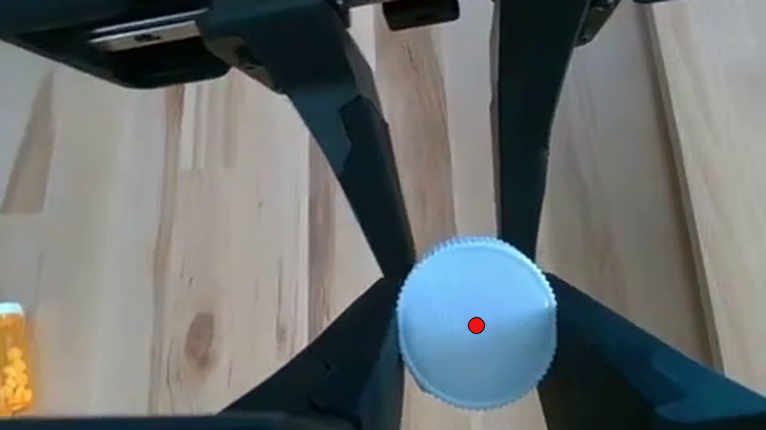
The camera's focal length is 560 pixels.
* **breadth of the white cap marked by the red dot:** 0.024 m
